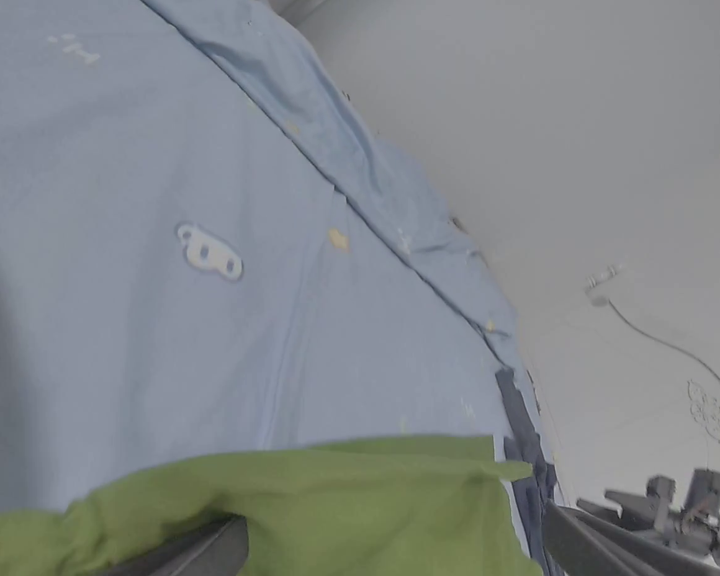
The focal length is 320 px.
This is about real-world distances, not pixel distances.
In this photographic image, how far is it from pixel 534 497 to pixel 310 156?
663mm

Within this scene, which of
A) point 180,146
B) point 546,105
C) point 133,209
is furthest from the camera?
point 546,105

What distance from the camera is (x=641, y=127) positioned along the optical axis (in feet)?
4.011

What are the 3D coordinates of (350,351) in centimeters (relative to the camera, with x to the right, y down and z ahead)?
(-0.9, 5.5, 28.0)

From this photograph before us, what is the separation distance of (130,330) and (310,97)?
0.434m

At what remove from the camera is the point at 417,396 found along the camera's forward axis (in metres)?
0.337

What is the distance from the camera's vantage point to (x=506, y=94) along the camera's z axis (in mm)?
1271

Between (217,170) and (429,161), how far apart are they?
141.1 cm

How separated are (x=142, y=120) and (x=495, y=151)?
5.113ft

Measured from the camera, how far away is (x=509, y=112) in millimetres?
1318

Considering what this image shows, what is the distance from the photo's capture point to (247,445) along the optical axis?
0.503 feet

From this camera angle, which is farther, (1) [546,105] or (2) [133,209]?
(1) [546,105]

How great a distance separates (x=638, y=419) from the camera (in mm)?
752

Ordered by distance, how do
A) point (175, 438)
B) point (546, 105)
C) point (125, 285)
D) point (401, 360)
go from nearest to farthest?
point (175, 438) → point (125, 285) → point (401, 360) → point (546, 105)

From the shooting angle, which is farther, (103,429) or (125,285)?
(125,285)

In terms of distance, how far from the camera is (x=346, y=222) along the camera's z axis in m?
0.429

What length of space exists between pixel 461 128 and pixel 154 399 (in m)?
1.589

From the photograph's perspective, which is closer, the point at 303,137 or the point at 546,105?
the point at 303,137

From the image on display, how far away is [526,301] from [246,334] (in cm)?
145.9

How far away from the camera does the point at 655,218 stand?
1.166 meters

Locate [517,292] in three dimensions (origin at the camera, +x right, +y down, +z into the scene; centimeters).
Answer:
(76.4, -0.2, 146.6)

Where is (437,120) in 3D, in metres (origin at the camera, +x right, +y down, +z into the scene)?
(0.330, -0.765, 1.385)

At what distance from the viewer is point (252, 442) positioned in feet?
0.516
